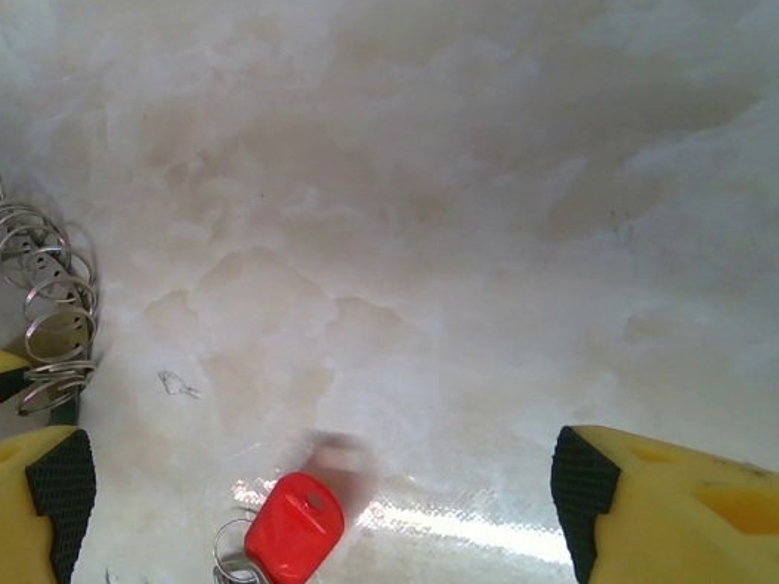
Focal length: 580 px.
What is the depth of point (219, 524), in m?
0.181
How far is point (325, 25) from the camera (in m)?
0.162
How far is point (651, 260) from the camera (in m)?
0.129
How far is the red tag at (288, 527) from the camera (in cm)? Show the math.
Physical span ≈ 2.2 cm
Edges: (262, 507), (326, 555)
Span in pixels = sqrt((326 - 262)^2 + (555 - 507)^2) = 80 px
Depth = focal length * physical span / span in pixels = 580 * 2.2 / 80 = 15.9 cm
